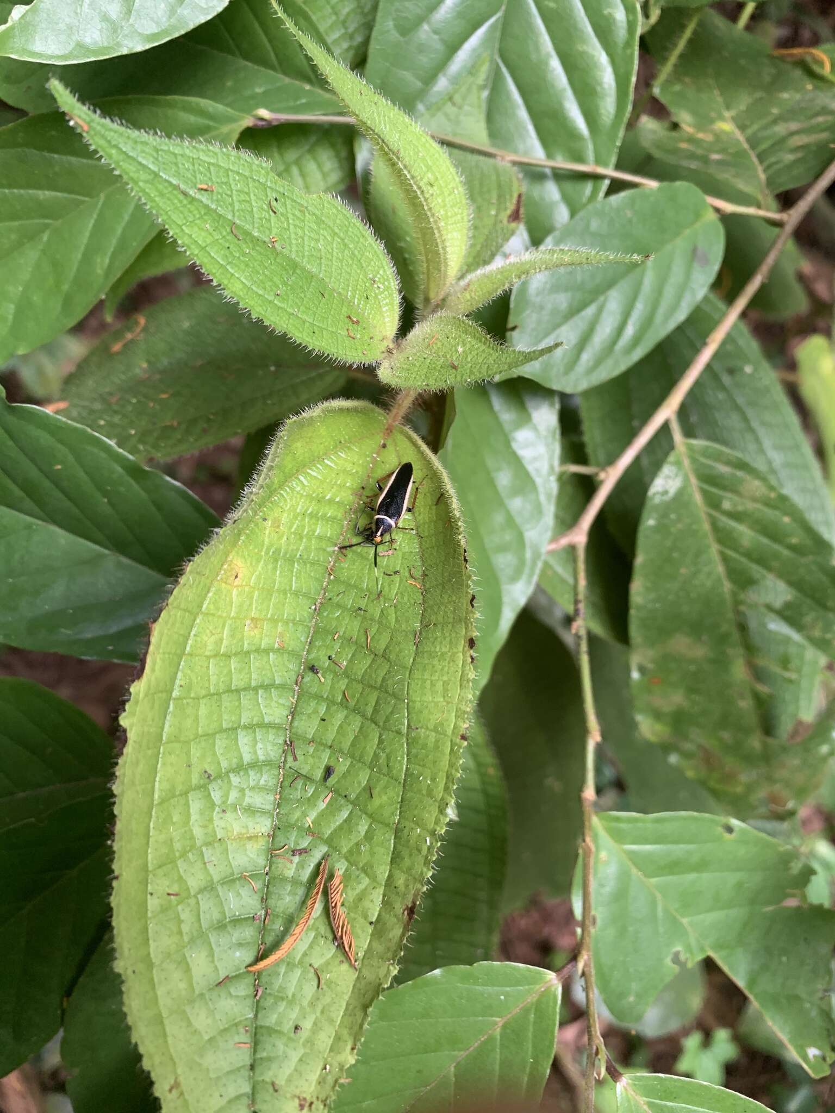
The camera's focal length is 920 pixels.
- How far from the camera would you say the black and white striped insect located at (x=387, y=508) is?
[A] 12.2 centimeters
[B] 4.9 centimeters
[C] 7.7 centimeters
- A
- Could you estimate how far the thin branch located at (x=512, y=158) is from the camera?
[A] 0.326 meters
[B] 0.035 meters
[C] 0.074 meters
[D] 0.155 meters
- D
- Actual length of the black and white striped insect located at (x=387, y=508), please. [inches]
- 0.6 inches
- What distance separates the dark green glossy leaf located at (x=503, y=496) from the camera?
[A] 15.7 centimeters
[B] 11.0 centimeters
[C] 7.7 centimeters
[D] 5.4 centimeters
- A
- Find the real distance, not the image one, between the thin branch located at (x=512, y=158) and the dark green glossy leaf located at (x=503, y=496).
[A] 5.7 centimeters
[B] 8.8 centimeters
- A
